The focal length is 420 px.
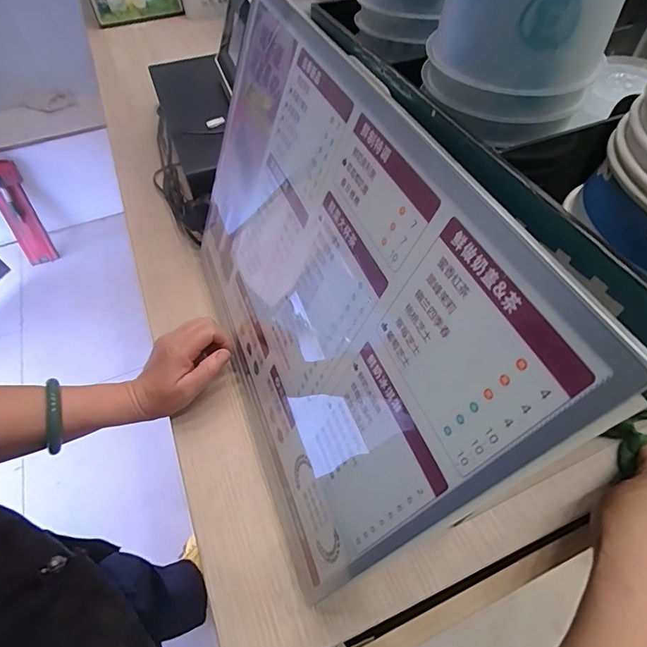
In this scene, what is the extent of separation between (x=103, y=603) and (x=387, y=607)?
0.21 metres

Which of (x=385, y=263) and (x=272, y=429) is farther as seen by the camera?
(x=272, y=429)

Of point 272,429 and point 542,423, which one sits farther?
point 272,429

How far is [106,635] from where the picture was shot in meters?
0.25

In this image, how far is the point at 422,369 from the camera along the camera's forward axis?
0.700 feet

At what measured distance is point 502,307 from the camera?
17.2 cm

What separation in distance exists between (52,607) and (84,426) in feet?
0.62

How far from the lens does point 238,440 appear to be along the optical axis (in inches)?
16.47

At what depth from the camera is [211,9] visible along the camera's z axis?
1022 millimetres

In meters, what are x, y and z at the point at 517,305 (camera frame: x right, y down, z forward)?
(0.077, -0.007, 0.167)

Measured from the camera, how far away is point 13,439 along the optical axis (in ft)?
1.18

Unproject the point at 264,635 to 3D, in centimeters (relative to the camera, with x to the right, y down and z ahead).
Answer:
(-4.7, 24.8, 33.1)

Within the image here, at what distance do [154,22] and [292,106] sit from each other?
3.289 ft

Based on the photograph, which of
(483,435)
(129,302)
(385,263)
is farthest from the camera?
(129,302)

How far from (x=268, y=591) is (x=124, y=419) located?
20.9 centimetres

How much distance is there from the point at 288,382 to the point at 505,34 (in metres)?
0.26

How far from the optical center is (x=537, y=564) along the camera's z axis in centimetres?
37.2

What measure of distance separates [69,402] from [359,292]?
0.31 m

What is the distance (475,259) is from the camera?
18.2 centimetres

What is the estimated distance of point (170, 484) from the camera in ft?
3.84

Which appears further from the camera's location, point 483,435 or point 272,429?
point 272,429

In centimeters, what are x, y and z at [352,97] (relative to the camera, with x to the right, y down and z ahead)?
(1.8, -13.6, 25.2)

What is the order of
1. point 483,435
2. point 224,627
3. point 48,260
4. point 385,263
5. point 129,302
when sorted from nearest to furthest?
point 483,435 → point 385,263 → point 224,627 → point 129,302 → point 48,260
